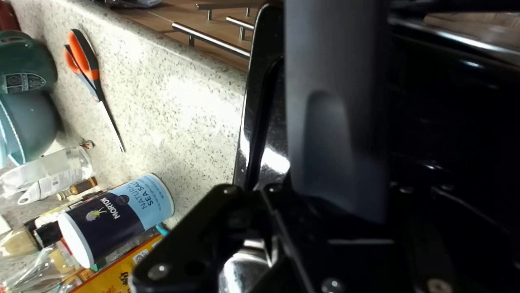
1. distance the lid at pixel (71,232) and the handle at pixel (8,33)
14.7in.
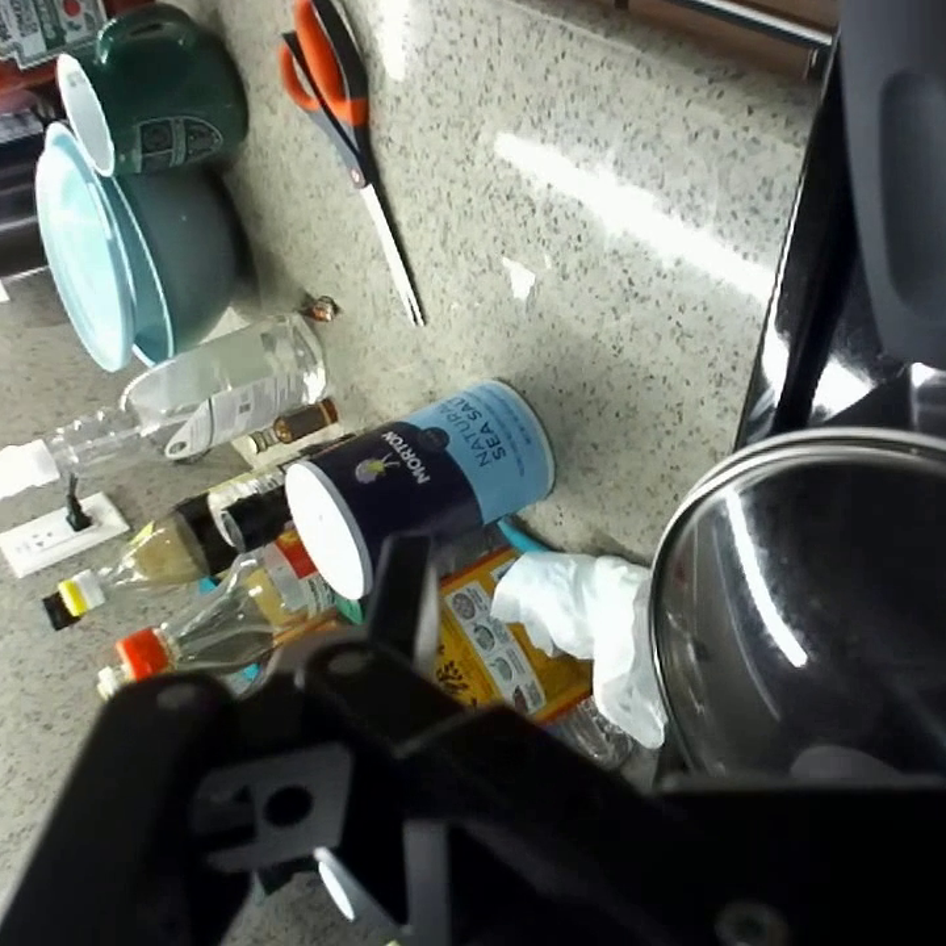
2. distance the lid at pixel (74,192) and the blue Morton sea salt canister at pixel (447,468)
16.5in.
